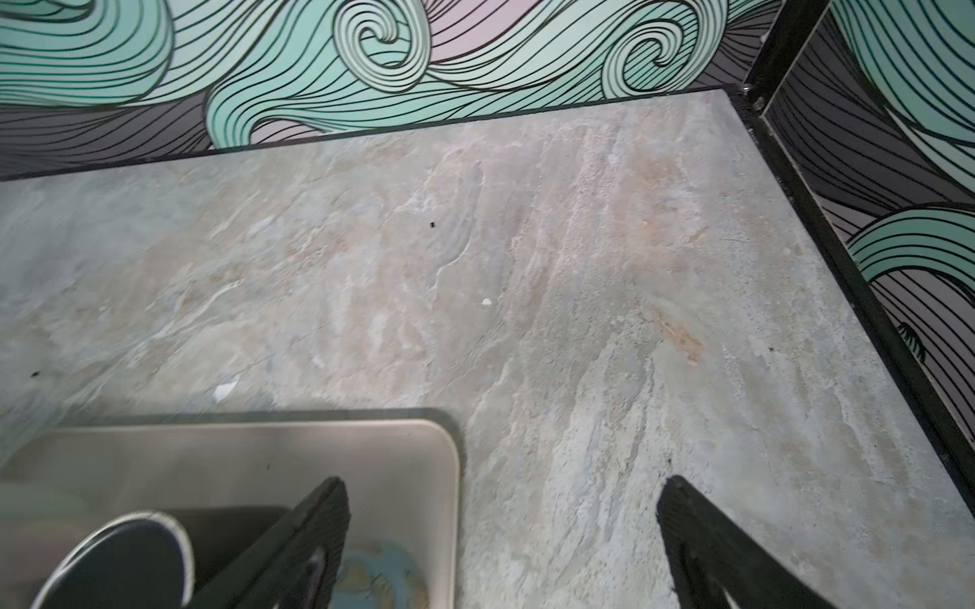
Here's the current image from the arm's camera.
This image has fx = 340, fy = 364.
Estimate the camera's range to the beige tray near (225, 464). 27.7 centimeters
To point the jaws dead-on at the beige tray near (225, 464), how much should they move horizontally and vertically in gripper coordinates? 22.2 centimeters to the left, 14.6 centimeters down
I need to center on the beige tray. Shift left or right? left
